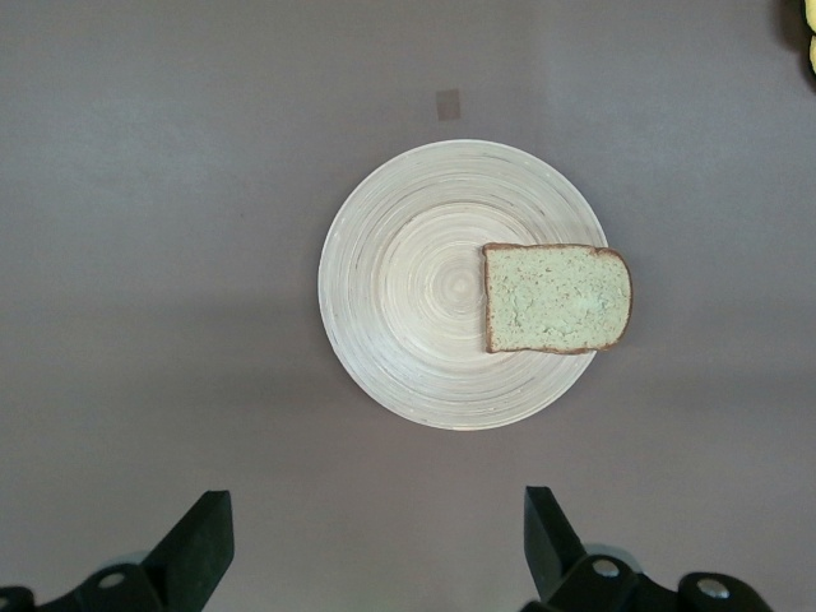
required lateral move for the bread at 559,298:
right
the plate at 400,283 distance along gripper axis (cm):
38.4
Up/down (gripper camera) from the tool axis to the bread at 559,298:
up
TCP approach distance the bread at 559,298 (cm):
33.9
vertical end effector jog to the plate at 400,283 in wrist frame (cm; use signs: + is up):
5.9
